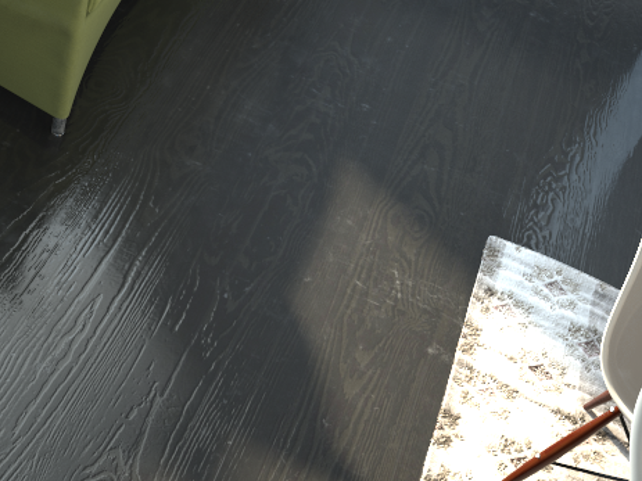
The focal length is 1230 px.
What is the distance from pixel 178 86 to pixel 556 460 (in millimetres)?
1235

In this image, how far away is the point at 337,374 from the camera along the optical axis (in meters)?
2.51

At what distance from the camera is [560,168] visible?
3240 millimetres

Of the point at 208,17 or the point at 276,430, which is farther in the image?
the point at 208,17

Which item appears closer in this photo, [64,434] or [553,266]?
[64,434]

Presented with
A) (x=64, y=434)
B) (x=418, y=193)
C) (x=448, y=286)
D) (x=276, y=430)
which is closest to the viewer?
(x=64, y=434)

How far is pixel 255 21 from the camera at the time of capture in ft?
10.8

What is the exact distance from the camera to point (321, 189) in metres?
2.89

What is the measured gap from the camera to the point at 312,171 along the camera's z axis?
2.93m

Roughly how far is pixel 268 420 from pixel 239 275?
0.37 meters

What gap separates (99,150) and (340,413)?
817mm

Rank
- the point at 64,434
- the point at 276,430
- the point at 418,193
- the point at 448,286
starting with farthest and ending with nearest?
the point at 418,193 > the point at 448,286 > the point at 276,430 > the point at 64,434

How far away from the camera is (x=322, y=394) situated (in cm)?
246

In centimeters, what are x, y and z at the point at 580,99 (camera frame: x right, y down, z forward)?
(72, -40, 350)

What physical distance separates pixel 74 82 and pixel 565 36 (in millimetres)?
1677

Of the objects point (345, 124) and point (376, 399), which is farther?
point (345, 124)

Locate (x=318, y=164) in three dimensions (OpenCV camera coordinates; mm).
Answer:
(-7, -183, 2949)

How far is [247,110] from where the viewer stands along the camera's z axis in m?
3.01

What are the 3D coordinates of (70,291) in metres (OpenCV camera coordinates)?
(-0.50, 0.10, 2.43)

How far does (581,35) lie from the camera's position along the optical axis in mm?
3755

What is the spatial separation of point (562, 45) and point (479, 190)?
828 millimetres

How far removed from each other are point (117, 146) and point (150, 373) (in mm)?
639

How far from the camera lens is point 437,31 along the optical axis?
353 centimetres
